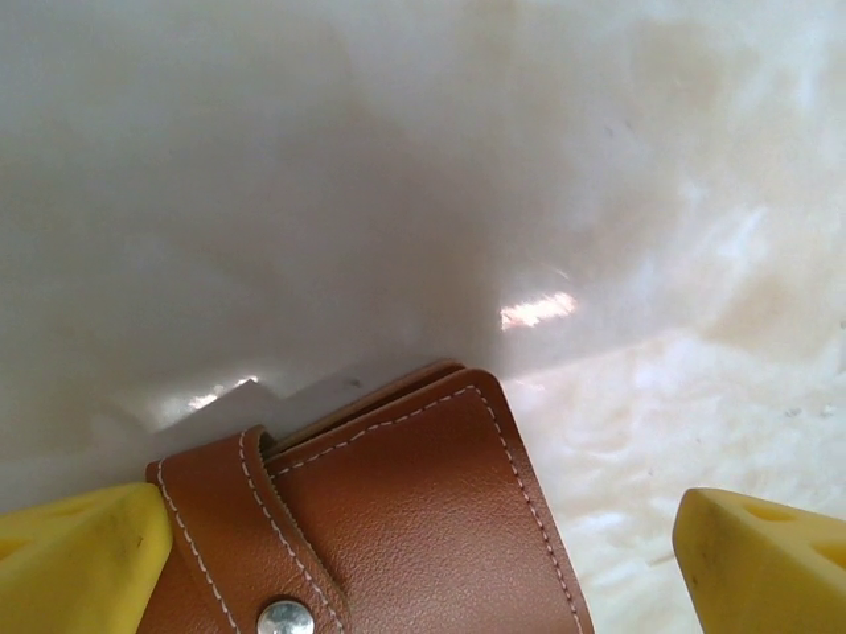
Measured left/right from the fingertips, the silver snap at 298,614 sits 0.8 inches to the left.
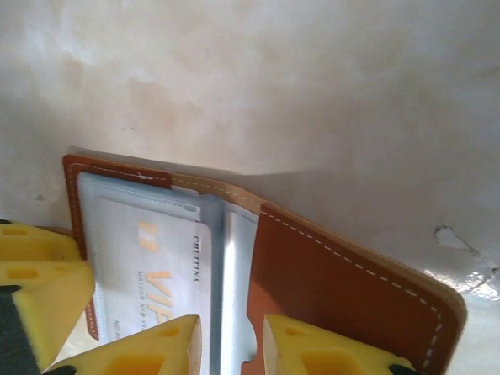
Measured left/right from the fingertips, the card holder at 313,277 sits 0.9 inches to the right.
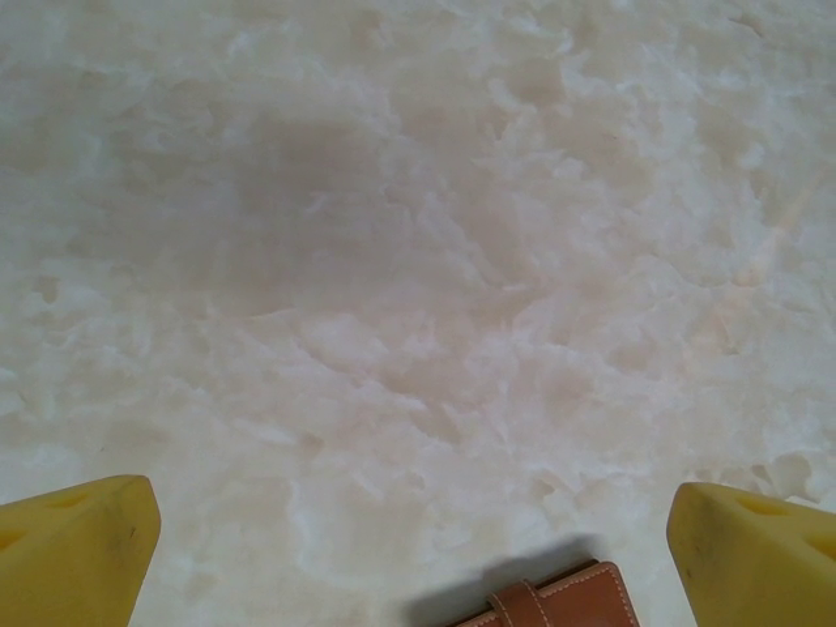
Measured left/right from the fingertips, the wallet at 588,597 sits 3.3 inches to the right.
